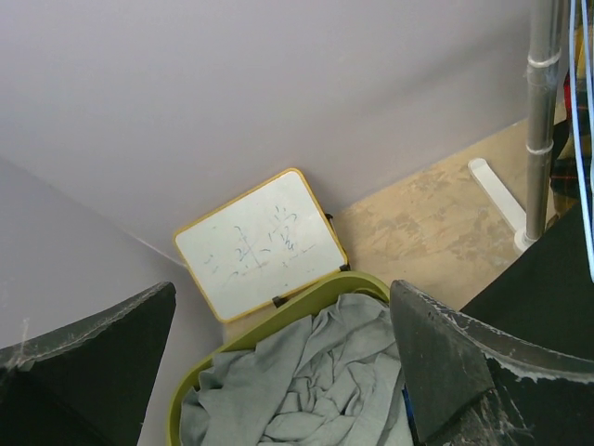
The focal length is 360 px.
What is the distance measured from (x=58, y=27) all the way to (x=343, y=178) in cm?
49.2

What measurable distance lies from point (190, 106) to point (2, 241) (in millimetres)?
302

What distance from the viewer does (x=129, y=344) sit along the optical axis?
0.106m

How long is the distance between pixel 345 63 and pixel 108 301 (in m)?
0.518

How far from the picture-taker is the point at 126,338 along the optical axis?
0.105 metres

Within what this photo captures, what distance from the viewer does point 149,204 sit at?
25.80 inches

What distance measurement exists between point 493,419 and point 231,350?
0.532 meters

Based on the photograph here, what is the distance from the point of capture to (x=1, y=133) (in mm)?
491

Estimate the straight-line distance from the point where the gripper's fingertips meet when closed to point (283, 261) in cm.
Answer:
54.8

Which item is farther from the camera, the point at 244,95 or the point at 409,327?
the point at 244,95

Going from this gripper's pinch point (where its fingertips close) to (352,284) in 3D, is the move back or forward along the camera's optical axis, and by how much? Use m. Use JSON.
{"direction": "forward", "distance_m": 0.366}

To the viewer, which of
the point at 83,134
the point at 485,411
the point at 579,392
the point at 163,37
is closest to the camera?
the point at 579,392

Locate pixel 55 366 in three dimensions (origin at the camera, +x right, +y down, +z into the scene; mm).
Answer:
(-51, 29, 74)

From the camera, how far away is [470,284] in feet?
1.928

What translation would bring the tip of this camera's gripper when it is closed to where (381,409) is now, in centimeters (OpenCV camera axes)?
(11.5, 21.7, 32.7)

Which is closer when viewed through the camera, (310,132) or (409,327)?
(409,327)

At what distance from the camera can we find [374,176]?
0.727 metres

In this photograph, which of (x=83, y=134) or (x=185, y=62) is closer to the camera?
(x=185, y=62)

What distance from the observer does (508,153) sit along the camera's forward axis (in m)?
0.666

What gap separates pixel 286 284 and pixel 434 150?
39.1cm

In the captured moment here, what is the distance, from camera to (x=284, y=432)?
51.7cm

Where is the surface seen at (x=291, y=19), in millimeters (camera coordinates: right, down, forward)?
(-13, -266, 463)

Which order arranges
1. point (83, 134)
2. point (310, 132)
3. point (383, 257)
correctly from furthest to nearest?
point (383, 257) → point (310, 132) → point (83, 134)

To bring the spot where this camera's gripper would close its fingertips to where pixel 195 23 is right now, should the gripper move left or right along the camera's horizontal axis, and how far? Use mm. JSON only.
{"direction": "left", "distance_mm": 123}

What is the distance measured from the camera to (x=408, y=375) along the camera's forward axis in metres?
0.122

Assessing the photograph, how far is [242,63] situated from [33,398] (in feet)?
1.632

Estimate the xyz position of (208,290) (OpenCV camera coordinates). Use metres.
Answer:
(-0.190, 0.131, 0.737)
